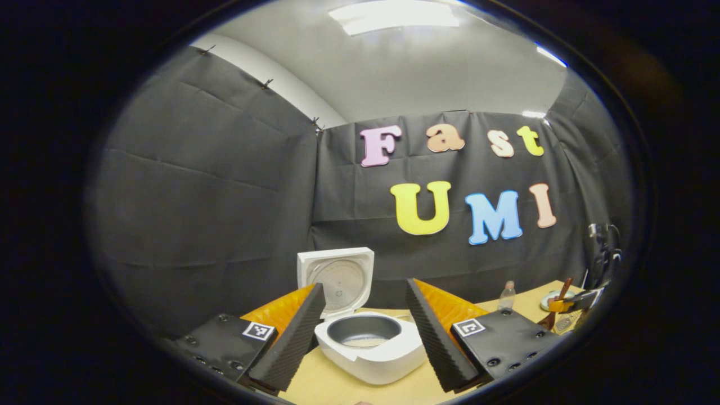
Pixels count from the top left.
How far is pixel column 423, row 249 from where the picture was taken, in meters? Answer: That's 0.925 meters.
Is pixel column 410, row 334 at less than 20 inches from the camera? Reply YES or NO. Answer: YES
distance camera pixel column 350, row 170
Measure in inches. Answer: Depth: 47.0 inches.
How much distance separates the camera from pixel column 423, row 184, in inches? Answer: That's 39.5 inches.
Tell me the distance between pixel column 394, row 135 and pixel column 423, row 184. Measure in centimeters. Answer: 46.1 centimeters
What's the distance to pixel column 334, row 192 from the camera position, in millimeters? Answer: Pixel column 334, row 192 sits about 1179 millimeters away.
